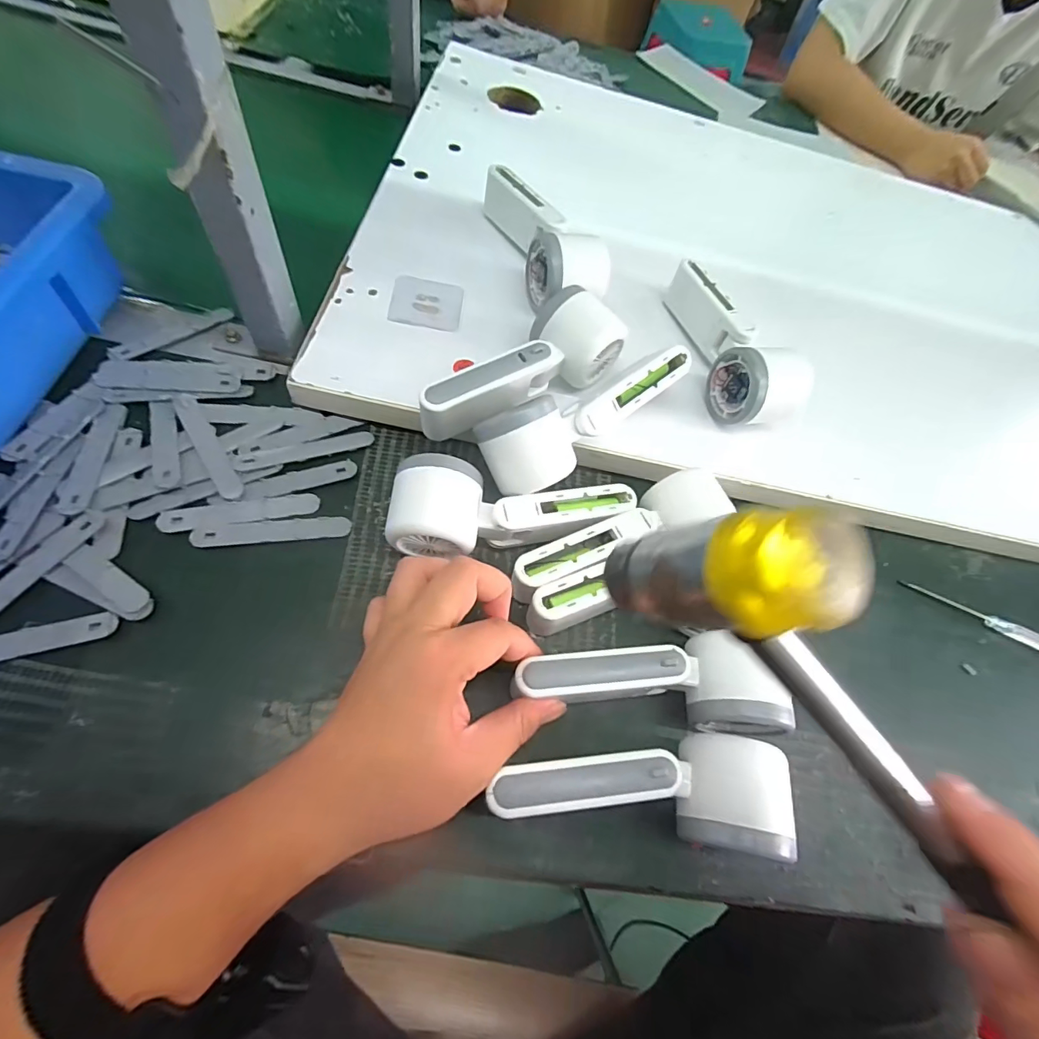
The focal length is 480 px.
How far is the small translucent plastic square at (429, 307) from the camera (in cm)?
39.9
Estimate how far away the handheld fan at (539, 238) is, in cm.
41.7
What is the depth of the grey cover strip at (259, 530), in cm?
32.1
